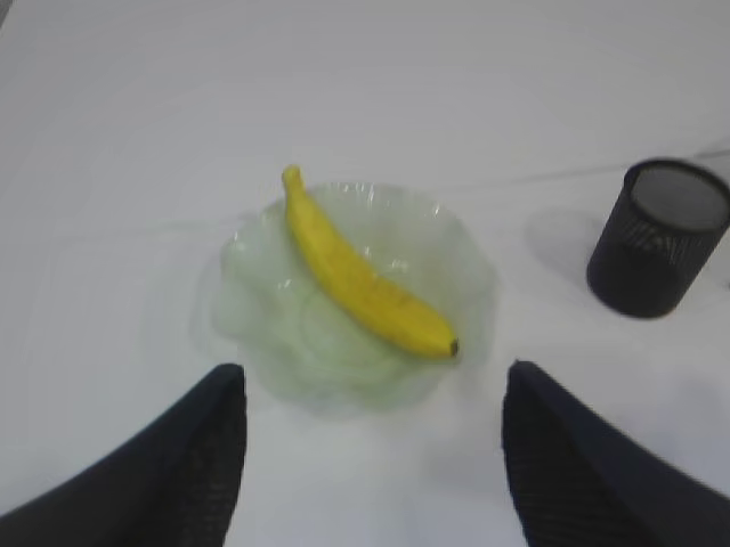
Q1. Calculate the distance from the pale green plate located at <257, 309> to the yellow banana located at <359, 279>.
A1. approximately 8.7 cm

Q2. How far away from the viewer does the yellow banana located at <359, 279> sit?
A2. approximately 46.1 cm

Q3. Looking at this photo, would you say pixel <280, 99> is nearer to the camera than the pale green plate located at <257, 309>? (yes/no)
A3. no

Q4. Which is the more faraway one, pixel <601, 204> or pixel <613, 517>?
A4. pixel <601, 204>

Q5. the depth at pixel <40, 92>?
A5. approximately 70.5 cm

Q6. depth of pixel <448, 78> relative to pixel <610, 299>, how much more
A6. approximately 24.4 cm

